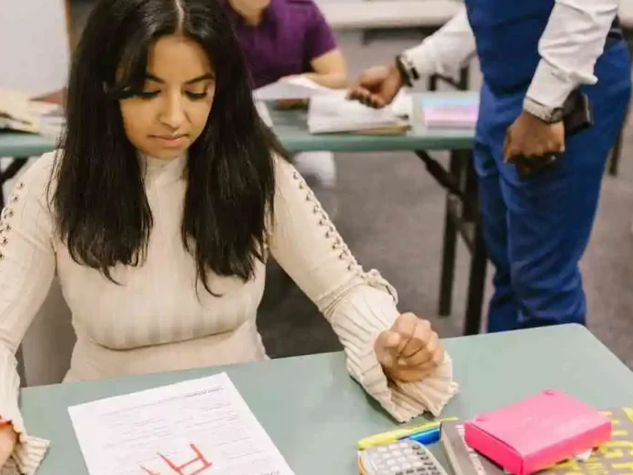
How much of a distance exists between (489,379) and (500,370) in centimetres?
3

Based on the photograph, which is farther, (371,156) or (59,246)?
(371,156)

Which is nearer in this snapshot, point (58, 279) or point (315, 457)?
point (315, 457)

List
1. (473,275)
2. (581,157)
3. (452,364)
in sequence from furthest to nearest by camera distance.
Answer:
(473,275) > (581,157) > (452,364)

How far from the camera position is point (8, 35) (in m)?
3.14

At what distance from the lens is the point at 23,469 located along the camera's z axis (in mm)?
856

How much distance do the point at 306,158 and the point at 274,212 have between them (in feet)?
4.85

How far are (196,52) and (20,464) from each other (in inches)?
20.4

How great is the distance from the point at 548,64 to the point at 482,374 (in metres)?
0.66

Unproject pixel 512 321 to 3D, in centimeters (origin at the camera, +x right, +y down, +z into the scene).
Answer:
(46, 20, 197)

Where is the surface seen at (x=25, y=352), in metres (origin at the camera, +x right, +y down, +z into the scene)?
(-0.46, 0.18, 1.31)

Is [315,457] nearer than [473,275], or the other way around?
[315,457]

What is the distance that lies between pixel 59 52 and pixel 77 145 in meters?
2.79

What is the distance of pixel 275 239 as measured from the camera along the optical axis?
4.07 feet

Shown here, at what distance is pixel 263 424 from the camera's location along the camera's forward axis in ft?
3.09

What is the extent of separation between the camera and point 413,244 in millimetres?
3298

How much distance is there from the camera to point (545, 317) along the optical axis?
1.77m

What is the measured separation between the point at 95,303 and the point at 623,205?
3052 millimetres

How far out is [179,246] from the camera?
118cm

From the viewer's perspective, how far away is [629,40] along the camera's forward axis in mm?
3966

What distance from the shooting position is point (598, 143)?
64.0 inches

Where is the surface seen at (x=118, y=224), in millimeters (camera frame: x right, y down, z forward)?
(-271, -18, 1127)

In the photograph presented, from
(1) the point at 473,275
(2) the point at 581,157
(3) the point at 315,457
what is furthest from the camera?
(1) the point at 473,275
